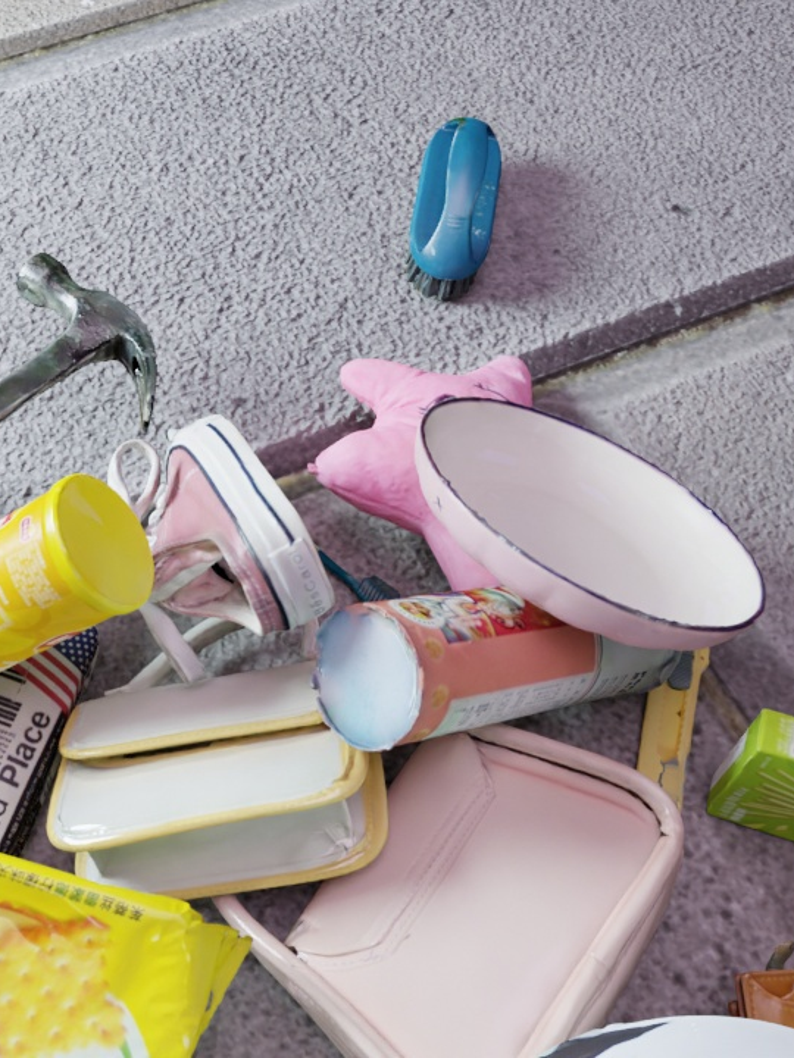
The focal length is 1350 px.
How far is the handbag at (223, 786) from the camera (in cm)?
70.3
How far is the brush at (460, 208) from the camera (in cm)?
91.5
